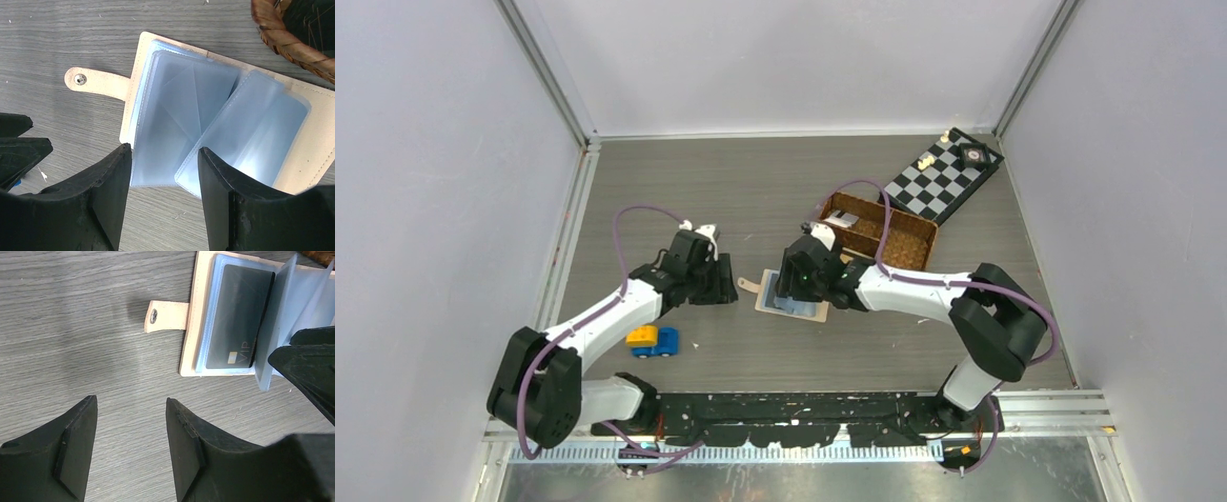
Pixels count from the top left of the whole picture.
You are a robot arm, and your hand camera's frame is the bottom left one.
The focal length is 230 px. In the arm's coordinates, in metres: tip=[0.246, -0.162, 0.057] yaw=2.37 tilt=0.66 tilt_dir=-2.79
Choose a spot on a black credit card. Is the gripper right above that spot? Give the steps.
Black credit card: pixel (237, 319)
Spot straight below the gripper: (112, 380)
Gap right in the image ≈ 0.107 m
Gap up in the image ≈ 0.049 m
Image right, in the arm's axes = (cos(yaw), sin(yaw)) = (cos(2.37), sin(2.37)) = (-0.717, 0.697)
Image up, in the arm's axes = (-sin(yaw), cos(yaw)) = (-0.697, -0.717)
Move = gap right × image right + gap up × image up = 0.107 × (-0.717, 0.697) + 0.049 × (-0.697, -0.717) = (-0.111, 0.039) m
New position = tip + move = (0.246, -0.162) + (-0.111, 0.039) = (0.135, -0.123) m
Distance to move = √((-0.111)² + 0.039²) = 0.118 m
Lined up (within 0.02 m)? 0.118 ≥ 0.02, so no
